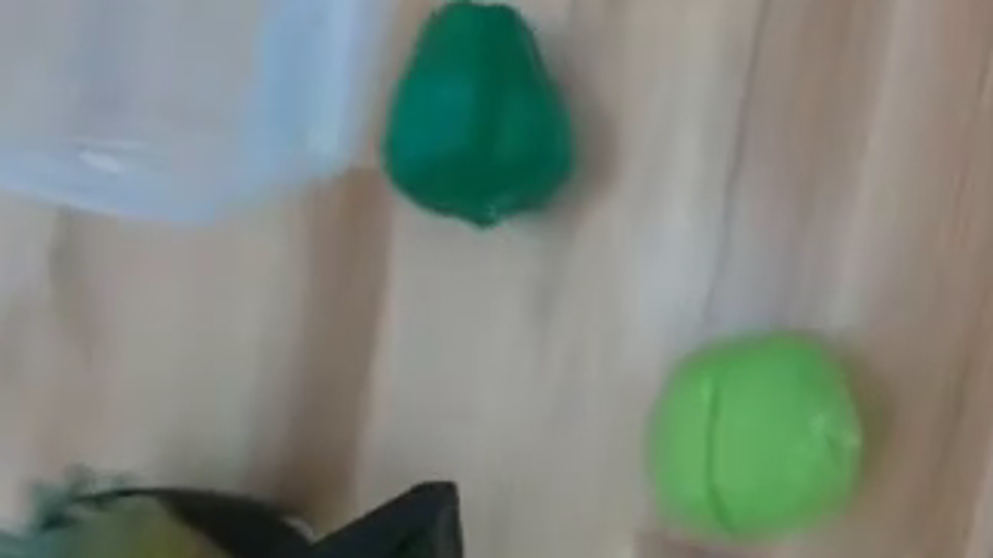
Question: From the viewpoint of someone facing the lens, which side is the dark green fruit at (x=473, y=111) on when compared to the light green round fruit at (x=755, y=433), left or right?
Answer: Right.

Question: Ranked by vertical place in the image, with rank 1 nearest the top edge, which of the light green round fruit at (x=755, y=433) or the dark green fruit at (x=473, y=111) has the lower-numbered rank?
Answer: The dark green fruit.

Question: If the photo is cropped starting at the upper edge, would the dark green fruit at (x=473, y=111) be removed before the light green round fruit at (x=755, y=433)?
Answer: Yes.

